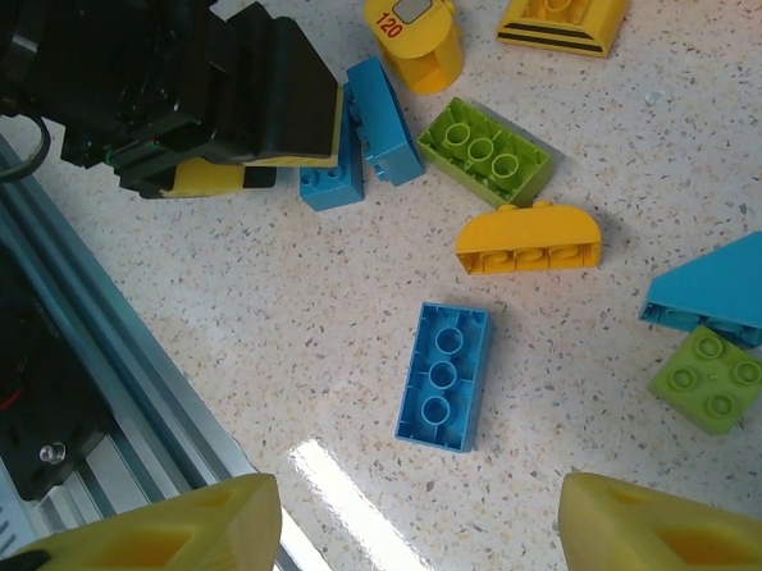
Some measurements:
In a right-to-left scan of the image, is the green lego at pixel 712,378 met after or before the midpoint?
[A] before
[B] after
A
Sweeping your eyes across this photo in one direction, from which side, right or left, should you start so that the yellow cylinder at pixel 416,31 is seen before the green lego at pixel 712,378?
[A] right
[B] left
B
